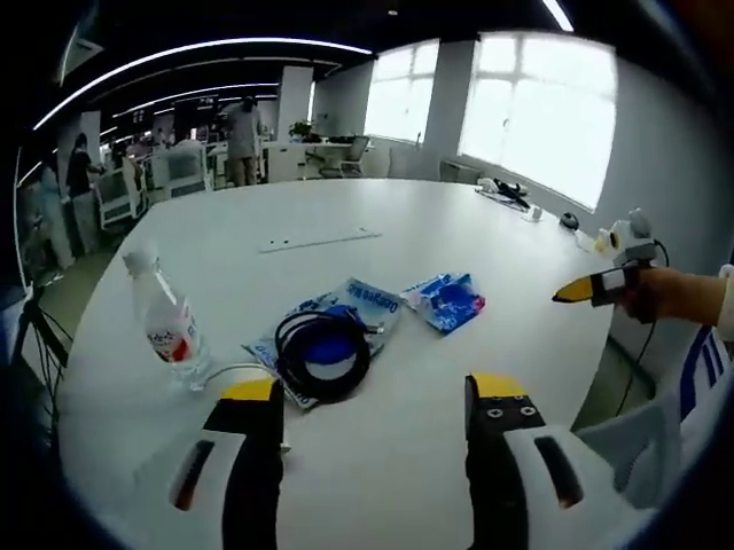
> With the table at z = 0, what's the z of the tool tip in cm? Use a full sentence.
To bring its tips level with the table, the hand must descend 14.0 cm.
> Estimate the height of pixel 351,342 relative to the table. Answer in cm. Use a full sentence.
Relative to the table, the height of pixel 351,342 is 1.6 cm.
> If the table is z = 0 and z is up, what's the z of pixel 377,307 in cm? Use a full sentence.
Measured up from the table, pixel 377,307 is at 1.5 cm.
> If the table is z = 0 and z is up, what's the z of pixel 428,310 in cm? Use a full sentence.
Pixel 428,310 is 2.3 cm above the table.
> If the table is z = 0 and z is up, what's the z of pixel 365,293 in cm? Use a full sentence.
Pixel 365,293 is 2.1 cm above the table.
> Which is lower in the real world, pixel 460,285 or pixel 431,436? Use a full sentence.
Of pixel 460,285 and pixel 431,436, pixel 431,436 is lower.
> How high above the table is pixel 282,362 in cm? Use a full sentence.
Relative to the table, the height of pixel 282,362 is 1.9 cm.
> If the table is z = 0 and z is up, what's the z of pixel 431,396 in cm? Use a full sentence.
Measured up from the table, pixel 431,396 is at 0.0 cm.
